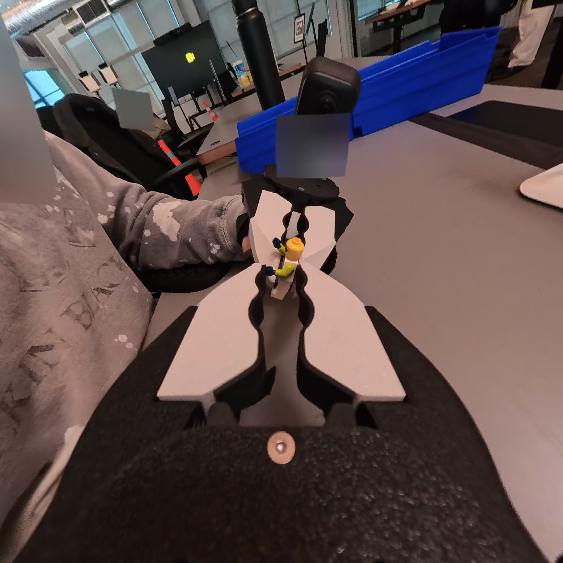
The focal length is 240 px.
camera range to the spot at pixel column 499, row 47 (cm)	282
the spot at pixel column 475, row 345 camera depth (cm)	19
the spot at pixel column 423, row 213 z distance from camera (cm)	31
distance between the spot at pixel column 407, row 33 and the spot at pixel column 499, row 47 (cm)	134
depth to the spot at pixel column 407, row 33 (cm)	351
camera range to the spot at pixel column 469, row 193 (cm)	31
